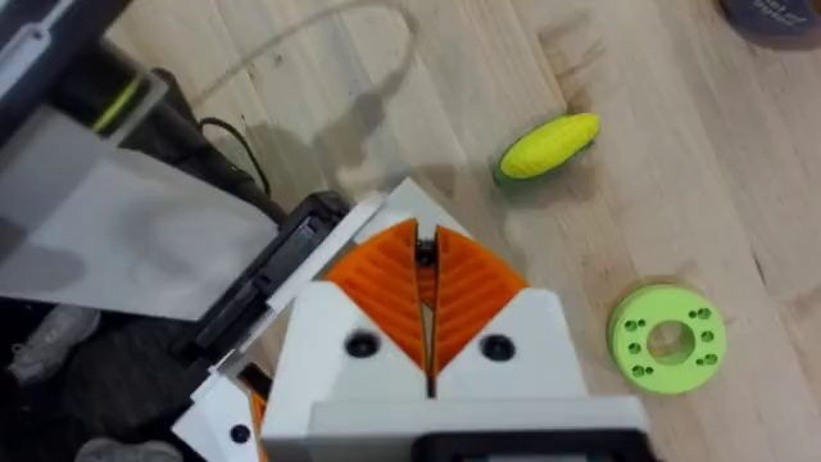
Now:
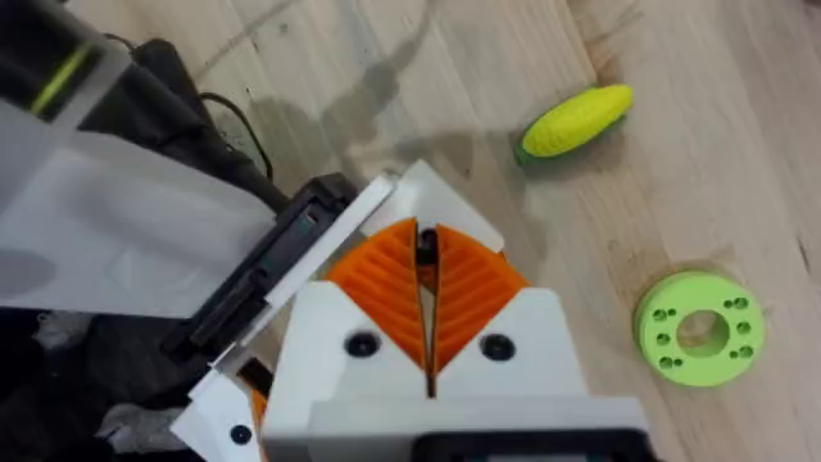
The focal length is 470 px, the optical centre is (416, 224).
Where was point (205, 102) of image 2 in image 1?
[205, 126]
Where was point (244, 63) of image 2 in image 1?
[241, 92]
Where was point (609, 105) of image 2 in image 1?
[579, 132]
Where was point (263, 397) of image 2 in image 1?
[262, 399]
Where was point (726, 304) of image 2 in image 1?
[691, 315]
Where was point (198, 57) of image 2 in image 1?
[195, 85]
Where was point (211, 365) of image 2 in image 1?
[212, 369]
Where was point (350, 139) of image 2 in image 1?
[340, 162]
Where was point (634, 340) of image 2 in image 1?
[608, 350]
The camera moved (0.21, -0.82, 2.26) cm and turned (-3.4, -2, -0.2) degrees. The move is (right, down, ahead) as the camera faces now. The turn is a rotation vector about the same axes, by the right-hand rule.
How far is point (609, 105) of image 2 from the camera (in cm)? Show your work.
Same point in image 1: (579, 132)
Lens distortion: small
With the camera's turn undone = (579, 132) rotated by (3.4, 2, 0.2) degrees = (600, 102)
Shift in x = 600 − 609 = -9 px, too small to triangulate
Estimated depth ≈ 32.4 cm
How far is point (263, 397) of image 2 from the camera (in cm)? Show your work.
Same point in image 1: (262, 399)
Lens distortion: small
With the camera's turn undone = (262, 399) rotated by (3.4, 2, 0.2) degrees = (282, 366)
Shift in y = 366 − 397 = -31 px
Pixels from centre = 366 − 224 = 142 px
Depth = (focal length × move down − pixels from centre × move ahead) / shift = (470 × (-0.82) − 142 × 2.26) / (-31) = (-385.4 − 320.92) / (-31) = -706.32 / (-31) = 22.8 cm
